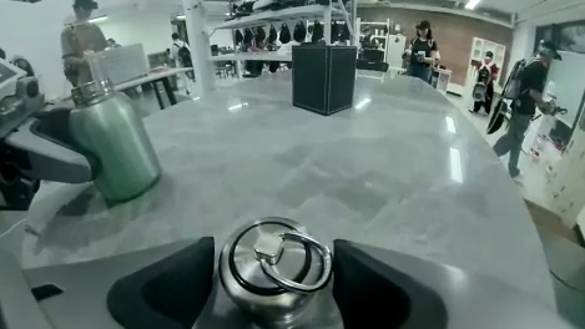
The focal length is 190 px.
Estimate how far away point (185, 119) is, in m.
0.36
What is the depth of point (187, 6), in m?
2.20
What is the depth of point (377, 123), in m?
0.29
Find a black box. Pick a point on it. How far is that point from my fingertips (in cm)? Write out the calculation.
Where the fingertips would meet: at (259, 236), depth ≈ 10.7 cm
Black box: at (324, 72), depth ≈ 28.4 cm
Forward = object depth - fingertip depth = 28.4 - 10.7 = 17.7 cm
Right of the fingertips ≈ 9.3 cm
Down from the fingertips ≈ -17.5 cm
Total distance = √(forward² + right² + down²) = √(17.7² + 9.3² + (-17.5)²) = 26.6 cm
